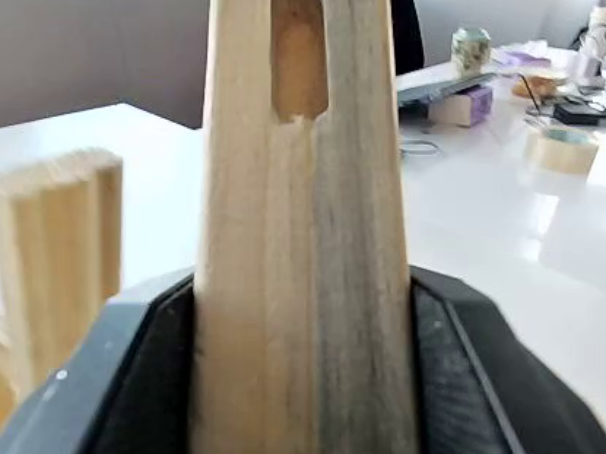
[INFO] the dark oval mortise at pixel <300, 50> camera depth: 96 millimeters
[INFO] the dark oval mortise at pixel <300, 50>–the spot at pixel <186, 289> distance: 55 millimeters
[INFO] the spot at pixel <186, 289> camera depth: 83 millimeters
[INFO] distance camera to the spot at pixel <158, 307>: 73 millimeters
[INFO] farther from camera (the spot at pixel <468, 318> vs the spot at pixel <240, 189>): the spot at pixel <240, 189>
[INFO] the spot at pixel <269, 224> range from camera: 84 millimeters
